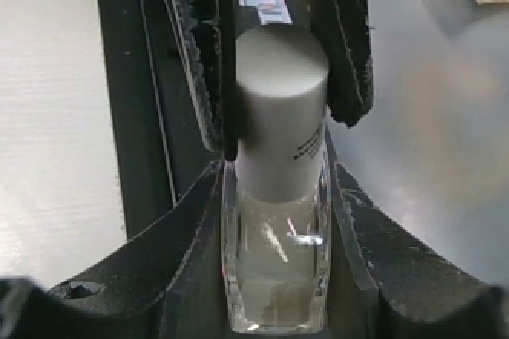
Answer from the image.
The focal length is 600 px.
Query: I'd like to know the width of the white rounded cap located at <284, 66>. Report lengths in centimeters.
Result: Approximately 1.3cm.
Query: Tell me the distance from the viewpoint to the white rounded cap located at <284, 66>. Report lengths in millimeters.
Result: Approximately 90mm.
